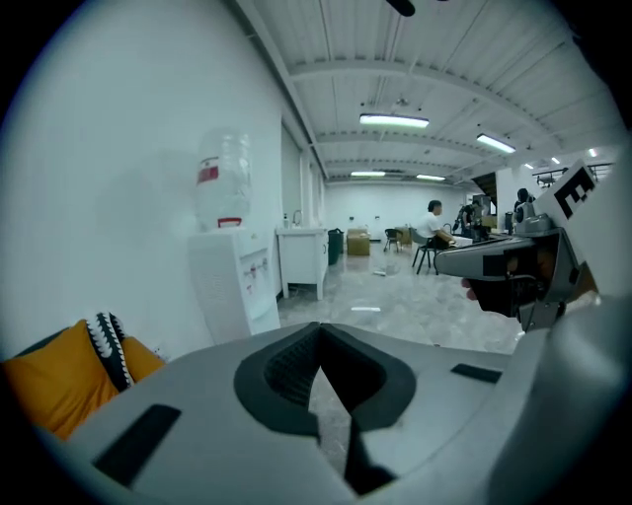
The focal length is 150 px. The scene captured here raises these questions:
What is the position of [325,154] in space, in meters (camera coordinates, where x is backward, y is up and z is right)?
(-3.891, 2.800, 0.210)

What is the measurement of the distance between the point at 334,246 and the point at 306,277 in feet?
4.34

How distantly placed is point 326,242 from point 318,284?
0.68 metres

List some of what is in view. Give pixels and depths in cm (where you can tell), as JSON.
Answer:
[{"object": "sofa", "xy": [60, 385]}, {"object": "white cabinet", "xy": [302, 258], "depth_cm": 157.9}]

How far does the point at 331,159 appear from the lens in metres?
4.30

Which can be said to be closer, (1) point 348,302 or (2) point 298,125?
(1) point 348,302

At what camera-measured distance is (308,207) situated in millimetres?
3239

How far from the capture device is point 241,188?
595 millimetres

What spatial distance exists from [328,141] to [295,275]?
121.57 inches

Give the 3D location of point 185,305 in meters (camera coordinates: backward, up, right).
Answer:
(-0.531, -0.255, -0.615)

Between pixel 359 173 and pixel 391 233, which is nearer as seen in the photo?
pixel 391 233

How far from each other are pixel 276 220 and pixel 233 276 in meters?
1.10

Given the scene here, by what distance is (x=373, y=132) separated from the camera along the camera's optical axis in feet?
8.94

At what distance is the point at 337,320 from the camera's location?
126.3cm

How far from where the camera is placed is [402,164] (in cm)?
422.9

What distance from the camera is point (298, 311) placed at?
4.658 ft

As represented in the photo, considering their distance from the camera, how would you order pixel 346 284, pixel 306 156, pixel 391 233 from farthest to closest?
pixel 391 233, pixel 306 156, pixel 346 284

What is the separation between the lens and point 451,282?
70.16 inches
